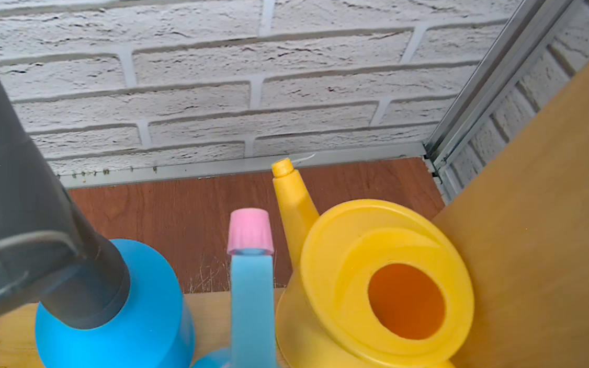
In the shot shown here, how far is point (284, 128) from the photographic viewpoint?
1.604ft

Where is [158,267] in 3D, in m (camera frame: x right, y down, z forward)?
(-0.087, 0.050, 0.208)

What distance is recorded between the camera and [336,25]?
1.302 ft

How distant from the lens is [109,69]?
35.2 cm

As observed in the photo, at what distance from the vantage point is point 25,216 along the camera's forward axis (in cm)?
7.6

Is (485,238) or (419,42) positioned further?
(419,42)

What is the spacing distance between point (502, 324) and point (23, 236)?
21.5cm

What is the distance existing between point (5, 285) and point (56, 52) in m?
0.338

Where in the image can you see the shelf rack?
[577,289]

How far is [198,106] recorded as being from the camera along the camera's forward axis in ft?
1.381

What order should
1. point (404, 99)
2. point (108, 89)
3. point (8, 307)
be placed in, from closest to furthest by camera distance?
1. point (8, 307)
2. point (108, 89)
3. point (404, 99)

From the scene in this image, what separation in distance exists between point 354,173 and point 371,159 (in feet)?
0.162

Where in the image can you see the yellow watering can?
(375, 301)

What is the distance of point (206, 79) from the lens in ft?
1.301

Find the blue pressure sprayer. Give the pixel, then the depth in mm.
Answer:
(126, 343), 168 mm

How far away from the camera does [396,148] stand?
568 millimetres

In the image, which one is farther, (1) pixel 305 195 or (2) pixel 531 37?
(2) pixel 531 37

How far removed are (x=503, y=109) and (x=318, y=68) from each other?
0.730 ft

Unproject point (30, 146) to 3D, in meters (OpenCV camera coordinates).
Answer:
(-0.077, -0.011, 0.090)

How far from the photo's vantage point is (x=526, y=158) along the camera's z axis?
0.606 ft
